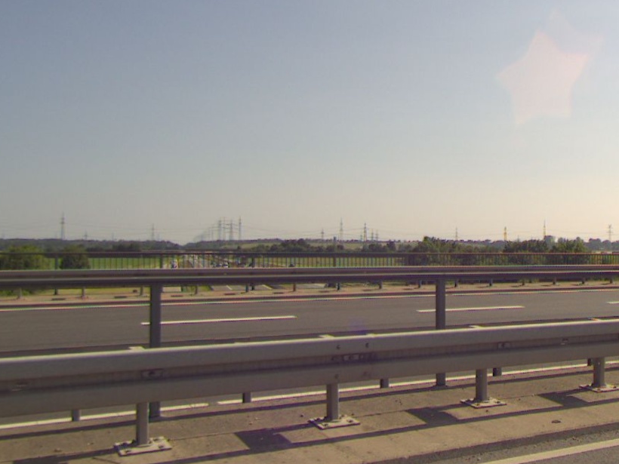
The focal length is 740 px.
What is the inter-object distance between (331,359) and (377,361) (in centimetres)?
34

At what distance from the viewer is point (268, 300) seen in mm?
17906

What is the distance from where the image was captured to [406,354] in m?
5.40

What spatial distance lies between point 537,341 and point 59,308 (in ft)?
40.4

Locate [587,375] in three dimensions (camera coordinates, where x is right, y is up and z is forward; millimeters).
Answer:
(2544, -1270, 6501)

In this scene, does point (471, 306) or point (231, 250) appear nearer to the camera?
point (471, 306)

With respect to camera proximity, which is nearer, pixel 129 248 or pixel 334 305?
pixel 334 305

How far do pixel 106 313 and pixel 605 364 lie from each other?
35.1 feet

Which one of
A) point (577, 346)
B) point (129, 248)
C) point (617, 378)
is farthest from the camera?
point (129, 248)

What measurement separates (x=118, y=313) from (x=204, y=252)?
568 cm

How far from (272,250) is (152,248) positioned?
3251mm

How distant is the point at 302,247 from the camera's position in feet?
72.0

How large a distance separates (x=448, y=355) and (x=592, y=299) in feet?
47.6

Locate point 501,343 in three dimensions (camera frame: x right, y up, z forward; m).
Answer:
(1.53, -0.86, 5.74)

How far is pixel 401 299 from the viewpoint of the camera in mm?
18278

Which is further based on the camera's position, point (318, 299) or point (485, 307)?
point (318, 299)

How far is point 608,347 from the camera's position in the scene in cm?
608

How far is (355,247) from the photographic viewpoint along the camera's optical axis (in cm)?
2259

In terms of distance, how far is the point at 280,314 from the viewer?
15.2 m

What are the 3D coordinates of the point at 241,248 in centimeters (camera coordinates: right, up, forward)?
(-180, -45, 2128)

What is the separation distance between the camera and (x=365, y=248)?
22.7 meters

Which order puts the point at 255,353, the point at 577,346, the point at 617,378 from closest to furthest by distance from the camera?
the point at 255,353, the point at 577,346, the point at 617,378

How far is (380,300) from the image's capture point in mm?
17862
